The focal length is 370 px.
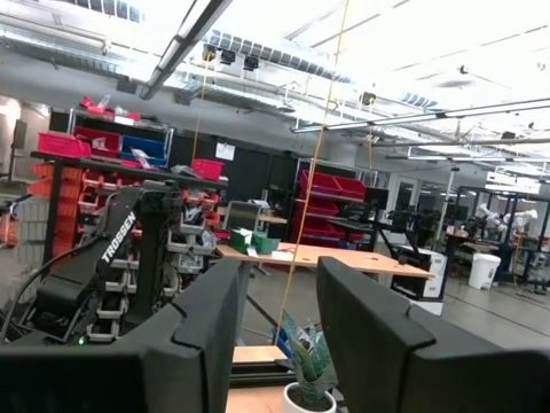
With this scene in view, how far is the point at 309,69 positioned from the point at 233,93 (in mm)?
1273

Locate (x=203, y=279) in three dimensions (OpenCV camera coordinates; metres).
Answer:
(-0.017, 0.017, 0.086)

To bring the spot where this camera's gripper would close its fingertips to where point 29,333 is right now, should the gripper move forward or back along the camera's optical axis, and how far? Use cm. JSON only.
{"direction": "forward", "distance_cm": 34.5}

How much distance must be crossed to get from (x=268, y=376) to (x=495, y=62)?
15.107ft

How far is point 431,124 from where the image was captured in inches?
222.16

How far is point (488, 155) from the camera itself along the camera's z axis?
571.8 centimetres

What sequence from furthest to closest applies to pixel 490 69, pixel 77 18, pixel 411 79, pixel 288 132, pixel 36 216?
pixel 288 132, pixel 411 79, pixel 490 69, pixel 77 18, pixel 36 216

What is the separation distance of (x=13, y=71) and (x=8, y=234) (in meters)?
2.421

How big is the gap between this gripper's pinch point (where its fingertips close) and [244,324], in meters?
3.323

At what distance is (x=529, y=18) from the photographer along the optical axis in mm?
3519

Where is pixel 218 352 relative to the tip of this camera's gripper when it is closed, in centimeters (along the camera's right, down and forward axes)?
(-1.1, 0.9, -3.8)

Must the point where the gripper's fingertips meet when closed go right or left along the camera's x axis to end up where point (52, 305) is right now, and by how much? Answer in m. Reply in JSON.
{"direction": "left", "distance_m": 0.292}

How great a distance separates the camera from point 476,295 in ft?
17.904

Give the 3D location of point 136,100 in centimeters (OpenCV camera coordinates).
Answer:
(-196.0, -150.2, 508.2)

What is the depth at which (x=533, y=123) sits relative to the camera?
5410 mm

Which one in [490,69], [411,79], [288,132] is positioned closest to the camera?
[490,69]

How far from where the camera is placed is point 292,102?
5.459 metres

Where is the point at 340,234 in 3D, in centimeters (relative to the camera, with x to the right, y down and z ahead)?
(85.9, 37.4, 504.1)

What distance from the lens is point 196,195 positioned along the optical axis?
2331mm

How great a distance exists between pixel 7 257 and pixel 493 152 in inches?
253.00

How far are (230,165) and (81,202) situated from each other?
311.5 cm

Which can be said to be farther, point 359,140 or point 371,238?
point 359,140

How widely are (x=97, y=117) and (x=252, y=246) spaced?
7.651 feet

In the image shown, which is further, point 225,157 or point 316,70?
point 225,157

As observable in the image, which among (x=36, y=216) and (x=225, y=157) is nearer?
(x=36, y=216)

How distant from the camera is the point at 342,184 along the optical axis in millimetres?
5387

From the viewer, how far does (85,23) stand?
4.035 meters
